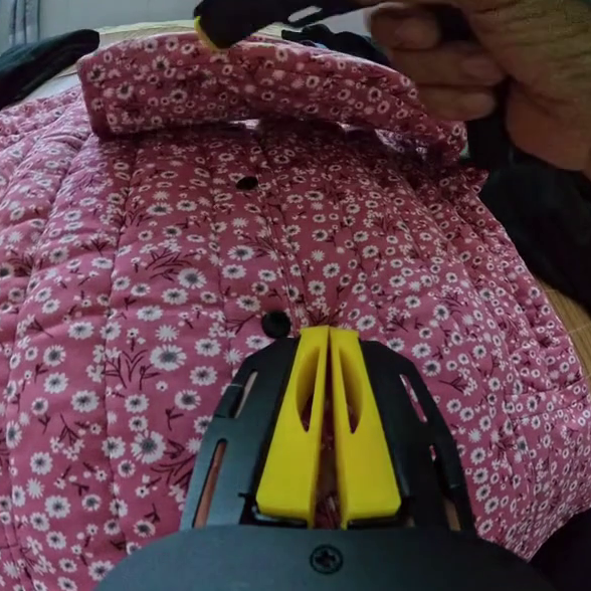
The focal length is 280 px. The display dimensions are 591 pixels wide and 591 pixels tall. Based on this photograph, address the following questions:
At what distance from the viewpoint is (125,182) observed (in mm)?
177

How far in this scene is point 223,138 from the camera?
234 mm

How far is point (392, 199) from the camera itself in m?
0.237

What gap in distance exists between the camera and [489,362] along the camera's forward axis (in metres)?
0.163

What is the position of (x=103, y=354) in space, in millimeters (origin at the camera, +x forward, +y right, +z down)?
(112, -88, 23)

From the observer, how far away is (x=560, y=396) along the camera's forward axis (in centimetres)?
16.6

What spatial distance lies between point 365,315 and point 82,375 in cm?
15.0

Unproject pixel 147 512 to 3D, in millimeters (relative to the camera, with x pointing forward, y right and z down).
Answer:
(80, -60, 79)

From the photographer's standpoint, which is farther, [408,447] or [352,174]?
[352,174]

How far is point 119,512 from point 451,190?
1.207 ft

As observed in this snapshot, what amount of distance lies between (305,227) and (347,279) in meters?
0.046

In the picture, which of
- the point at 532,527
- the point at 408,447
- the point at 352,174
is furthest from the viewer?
the point at 352,174

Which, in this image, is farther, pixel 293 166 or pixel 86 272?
pixel 293 166

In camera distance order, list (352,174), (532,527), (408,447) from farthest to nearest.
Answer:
(352,174) → (532,527) → (408,447)

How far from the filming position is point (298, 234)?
7.27 inches

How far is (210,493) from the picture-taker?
0.059 meters

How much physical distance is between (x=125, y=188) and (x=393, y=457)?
21.6cm

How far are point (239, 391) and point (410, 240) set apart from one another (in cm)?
17.7

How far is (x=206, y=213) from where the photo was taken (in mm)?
175

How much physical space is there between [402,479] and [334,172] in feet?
0.766

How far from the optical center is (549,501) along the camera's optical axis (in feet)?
0.394

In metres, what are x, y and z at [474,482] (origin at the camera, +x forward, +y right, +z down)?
(0.117, 0.102, 0.105)

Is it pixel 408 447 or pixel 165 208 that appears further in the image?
pixel 165 208
